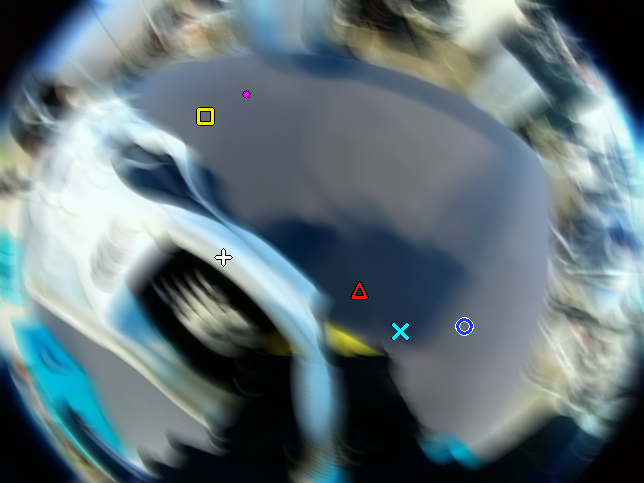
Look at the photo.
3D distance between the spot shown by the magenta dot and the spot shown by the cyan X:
14.0 inches
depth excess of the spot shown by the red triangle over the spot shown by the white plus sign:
5.6 inches
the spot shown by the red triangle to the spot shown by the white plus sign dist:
6.6 inches
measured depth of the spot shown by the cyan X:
8.7 inches
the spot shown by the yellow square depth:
8.3 inches
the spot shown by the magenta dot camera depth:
8.5 inches
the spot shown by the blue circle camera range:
9.0 inches
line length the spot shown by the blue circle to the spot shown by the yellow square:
17.6 inches
